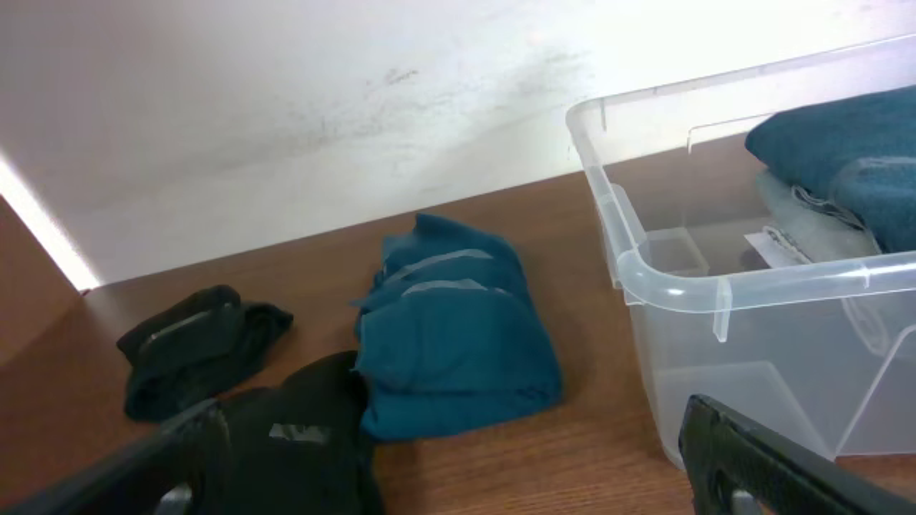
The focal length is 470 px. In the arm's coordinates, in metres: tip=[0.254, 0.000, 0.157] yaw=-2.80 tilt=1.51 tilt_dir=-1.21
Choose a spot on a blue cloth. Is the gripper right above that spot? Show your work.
Blue cloth: at (455, 364)
Going straight down, the gripper lands: below the image
Gap right in the image: about -0.028 m
Gap up in the image: about 0.142 m
Image right, in the arm's axes = (cos(yaw), sin(yaw)) = (cos(-2.80), sin(-2.80)) = (-0.942, -0.335)
Image up, in the arm's axes = (-sin(yaw), cos(yaw)) = (0.335, -0.942)
Move = gap right * image right + gap up * image up = -0.028 * (-0.942, -0.335) + 0.142 * (0.335, -0.942) = (0.074, -0.124) m
Target = tip + move = (0.254, 0.000) + (0.074, -0.124) = (0.328, -0.124) m
Length of the move = sqrt(0.074^2 + (-0.124)^2) = 0.144 m
Lined up (within 0.02 m)? 0.144 >= 0.02, so no
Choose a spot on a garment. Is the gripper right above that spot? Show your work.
Garment: at (195, 349)
Going straight down, the gripper lands: below the image
Gap right in the image: about -0.260 m
Gap up in the image: about 0.232 m
Image right, in the arm's axes = (cos(yaw), sin(yaw)) = (cos(-2.80), sin(-2.80)) = (-0.942, -0.335)
Image up, in the arm's axes = (-sin(yaw), cos(yaw)) = (0.335, -0.942)
Move = gap right * image right + gap up * image up = -0.260 * (-0.942, -0.335) + 0.232 * (0.335, -0.942) = (0.323, -0.131) m
Target = tip + move = (0.254, 0.000) + (0.323, -0.131) = (0.577, -0.131) m
Length of the move = sqrt(0.323^2 + (-0.131)^2) = 0.349 m
Lined up (within 0.02 m)? 0.349 >= 0.02, so no
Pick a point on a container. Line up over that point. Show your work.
Container: at (787, 341)
Going straight down, the gripper lands: below the image
Gap right in the image: about 0.117 m
Gap up in the image: about 0.076 m
Image right, in the arm's axes = (cos(yaw), sin(yaw)) = (cos(-2.80), sin(-2.80)) = (-0.942, -0.335)
Image up, in the arm's axes = (-sin(yaw), cos(yaw)) = (0.335, -0.942)
Move = gap right * image right + gap up * image up = 0.117 * (-0.942, -0.335) + 0.076 * (0.335, -0.942) = (-0.085, -0.111) m
Target = tip + move = (0.254, 0.000) + (-0.085, -0.111) = (0.169, -0.111) m
Length of the move = sqrt((-0.085)^2 + (-0.111)^2) = 0.140 m
Lined up before moving (within 0.02 m)? 0.140 >= 0.02, so no
